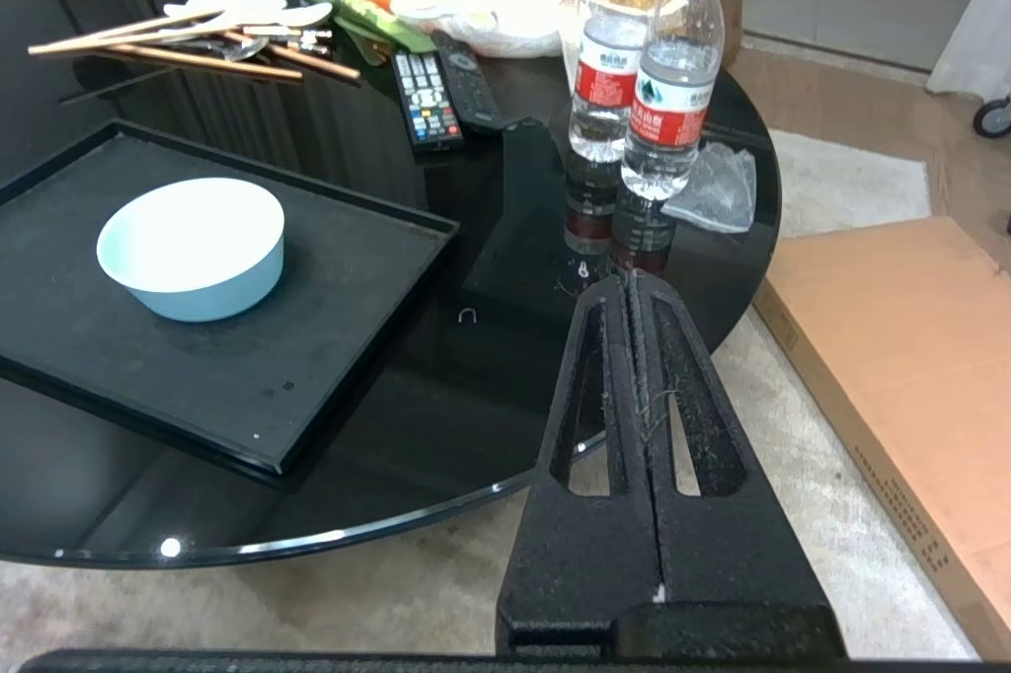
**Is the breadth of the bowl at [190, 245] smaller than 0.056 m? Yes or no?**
no

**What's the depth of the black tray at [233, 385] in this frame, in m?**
approximately 0.417 m

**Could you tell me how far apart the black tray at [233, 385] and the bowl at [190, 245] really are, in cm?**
approximately 14.2 cm

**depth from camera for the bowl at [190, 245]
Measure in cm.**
approximately 48.6 cm

